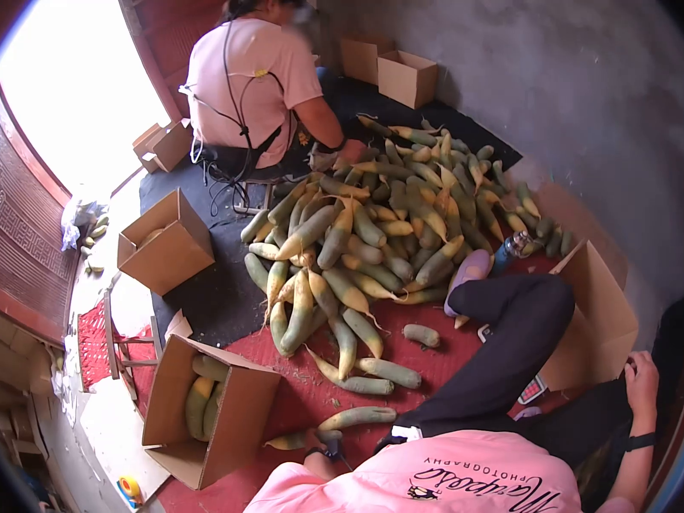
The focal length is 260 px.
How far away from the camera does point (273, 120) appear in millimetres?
672

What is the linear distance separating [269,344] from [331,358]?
0.704 feet

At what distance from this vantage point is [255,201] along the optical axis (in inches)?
47.27

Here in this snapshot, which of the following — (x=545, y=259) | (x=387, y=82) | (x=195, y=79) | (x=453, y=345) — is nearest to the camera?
(x=195, y=79)

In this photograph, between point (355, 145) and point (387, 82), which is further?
point (387, 82)

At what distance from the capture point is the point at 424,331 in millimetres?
764

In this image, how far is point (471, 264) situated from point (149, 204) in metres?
1.749

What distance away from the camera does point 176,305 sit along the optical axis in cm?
94.4

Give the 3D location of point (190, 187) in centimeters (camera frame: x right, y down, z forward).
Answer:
(-88.2, -40.0, 130.2)

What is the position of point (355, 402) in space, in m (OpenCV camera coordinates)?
(0.039, 0.456, 0.733)

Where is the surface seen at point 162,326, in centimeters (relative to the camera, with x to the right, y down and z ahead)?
(-76.5, 29.5, 89.5)

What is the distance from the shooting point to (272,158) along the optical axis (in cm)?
76.7

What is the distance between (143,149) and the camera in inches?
49.39

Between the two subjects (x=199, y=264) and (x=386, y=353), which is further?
(x=199, y=264)

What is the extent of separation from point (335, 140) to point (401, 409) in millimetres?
879

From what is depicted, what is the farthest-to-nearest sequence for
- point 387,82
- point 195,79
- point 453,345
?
point 387,82 > point 453,345 > point 195,79

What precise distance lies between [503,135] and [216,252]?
5.757ft

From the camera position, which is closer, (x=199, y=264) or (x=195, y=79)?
(x=195, y=79)

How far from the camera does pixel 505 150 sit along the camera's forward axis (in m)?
1.307

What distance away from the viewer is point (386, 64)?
1.389 m

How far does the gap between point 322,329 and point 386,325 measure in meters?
0.217

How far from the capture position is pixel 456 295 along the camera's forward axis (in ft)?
2.223

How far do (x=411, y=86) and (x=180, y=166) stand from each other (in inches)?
62.73
